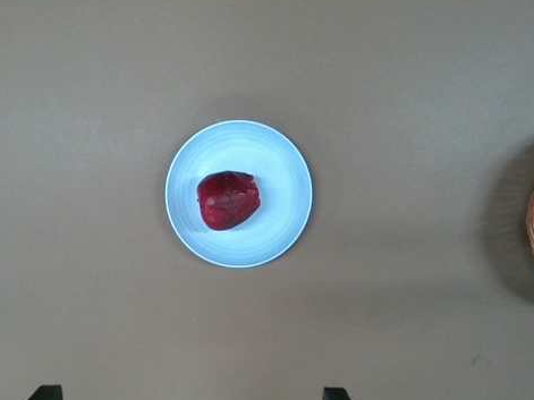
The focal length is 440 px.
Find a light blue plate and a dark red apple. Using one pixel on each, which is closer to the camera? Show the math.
Light blue plate: at (235, 145), depth ~ 60.1 cm
Dark red apple: at (228, 194), depth ~ 54.6 cm
Comparison: 54.6 < 60.1
Closer to the camera: dark red apple
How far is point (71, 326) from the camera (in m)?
0.665
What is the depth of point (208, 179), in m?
0.561
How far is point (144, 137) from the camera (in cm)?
61.4
